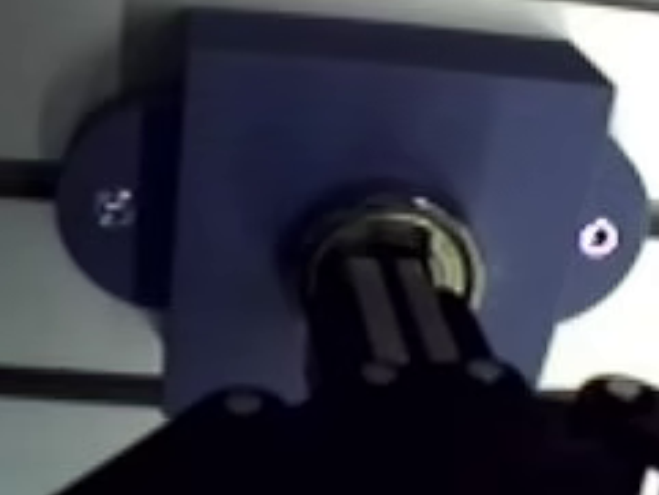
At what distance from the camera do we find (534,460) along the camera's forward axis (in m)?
0.115

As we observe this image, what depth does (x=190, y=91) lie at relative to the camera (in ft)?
0.550

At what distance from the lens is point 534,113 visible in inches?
7.02

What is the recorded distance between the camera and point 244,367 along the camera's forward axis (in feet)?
0.642

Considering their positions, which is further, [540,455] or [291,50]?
[291,50]

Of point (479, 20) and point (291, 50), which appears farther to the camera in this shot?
point (479, 20)

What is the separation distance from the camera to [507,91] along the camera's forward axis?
0.578 ft

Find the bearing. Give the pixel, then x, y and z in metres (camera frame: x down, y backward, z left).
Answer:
[392,222], at (-0.004, -0.178, -0.011)

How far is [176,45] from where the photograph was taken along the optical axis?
0.622 feet

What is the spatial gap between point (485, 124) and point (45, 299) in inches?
3.85

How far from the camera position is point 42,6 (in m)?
0.182

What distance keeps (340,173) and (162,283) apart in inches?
1.72

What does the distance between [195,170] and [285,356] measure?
42 mm

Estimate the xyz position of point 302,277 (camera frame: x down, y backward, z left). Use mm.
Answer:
(5, -181, 5)

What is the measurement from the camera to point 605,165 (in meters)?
0.203

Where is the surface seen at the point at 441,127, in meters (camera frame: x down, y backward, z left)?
(-0.020, -0.178, -0.019)

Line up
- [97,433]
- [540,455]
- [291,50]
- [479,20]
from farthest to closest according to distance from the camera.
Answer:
[97,433] → [479,20] → [291,50] → [540,455]

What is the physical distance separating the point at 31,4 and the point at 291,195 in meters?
0.059

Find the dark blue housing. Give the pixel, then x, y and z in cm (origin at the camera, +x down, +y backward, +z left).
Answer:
(247, 140), at (-1.8, -17.4, 1.4)
